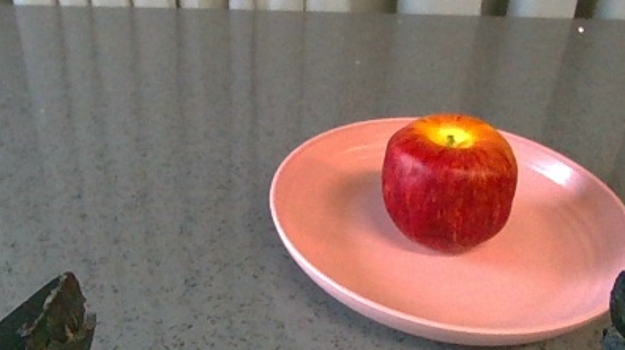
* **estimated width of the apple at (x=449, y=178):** 6.9 cm
